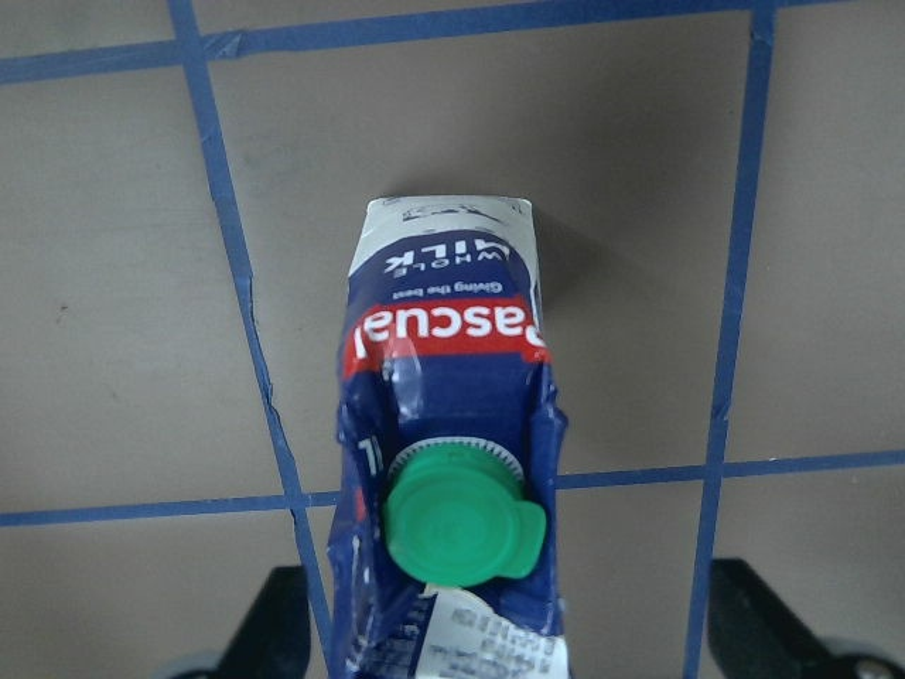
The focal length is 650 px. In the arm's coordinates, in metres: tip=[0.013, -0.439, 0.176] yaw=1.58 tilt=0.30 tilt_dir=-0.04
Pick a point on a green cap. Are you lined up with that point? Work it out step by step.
Green cap: pixel (460, 526)
Spot straight below the gripper: (505, 580)
Gap right in the image ~ -0.011 m
Gap up in the image ~ 0.025 m
Image right, in the arm's axes = (cos(yaw), sin(yaw)) = (cos(1.58), sin(1.58)) = (-0.009, 1.000)
Image up, in the arm's axes = (-sin(yaw), cos(yaw)) = (-1.000, -0.009)
Move = gap right * image right + gap up * image up = -0.011 * (-0.009, 1.000) + 0.025 * (-1.000, -0.009) = (-0.025, -0.011) m
New position = tip + move = (0.013, -0.439) + (-0.025, -0.011) = (-0.012, -0.450) m
Distance to move = sqrt((-0.025)**2 + (-0.011)**2) = 0.027 m
Lined up (within 0.02 m)? 0.027 >= 0.02, so no
